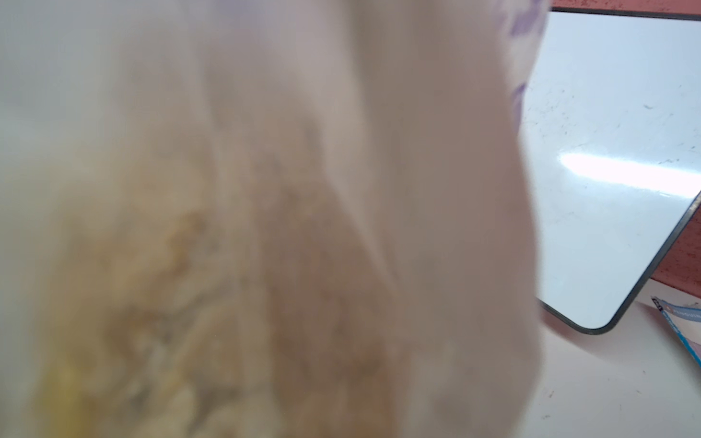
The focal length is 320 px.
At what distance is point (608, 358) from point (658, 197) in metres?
0.177

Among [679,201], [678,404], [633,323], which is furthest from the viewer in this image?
[633,323]

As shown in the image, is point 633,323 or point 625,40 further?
point 633,323

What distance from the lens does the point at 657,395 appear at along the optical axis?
0.329 meters

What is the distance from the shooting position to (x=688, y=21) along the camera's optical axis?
1.006 feet

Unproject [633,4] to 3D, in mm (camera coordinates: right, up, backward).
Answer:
(383, 271, -435)

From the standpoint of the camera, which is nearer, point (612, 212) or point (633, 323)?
point (612, 212)

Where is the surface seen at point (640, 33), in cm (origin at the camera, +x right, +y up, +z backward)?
(29.9, 17.8, -33.1)

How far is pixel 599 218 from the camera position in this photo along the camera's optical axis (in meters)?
0.330

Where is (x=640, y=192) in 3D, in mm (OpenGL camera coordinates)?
(281, 24, -311)

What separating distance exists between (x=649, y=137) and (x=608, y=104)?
0.168 ft

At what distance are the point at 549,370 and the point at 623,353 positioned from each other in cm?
10.6

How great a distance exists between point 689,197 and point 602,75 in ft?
0.475

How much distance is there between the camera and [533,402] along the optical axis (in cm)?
31.3

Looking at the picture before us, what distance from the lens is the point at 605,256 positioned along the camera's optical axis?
1.055ft

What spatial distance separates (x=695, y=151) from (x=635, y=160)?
0.135ft

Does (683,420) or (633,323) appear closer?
(683,420)

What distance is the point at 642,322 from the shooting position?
0.414m

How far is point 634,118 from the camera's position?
325mm

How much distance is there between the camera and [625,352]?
1.218 ft

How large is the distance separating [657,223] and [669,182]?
37mm

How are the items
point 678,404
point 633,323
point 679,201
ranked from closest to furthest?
point 679,201, point 678,404, point 633,323

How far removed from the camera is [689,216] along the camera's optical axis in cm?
28.6
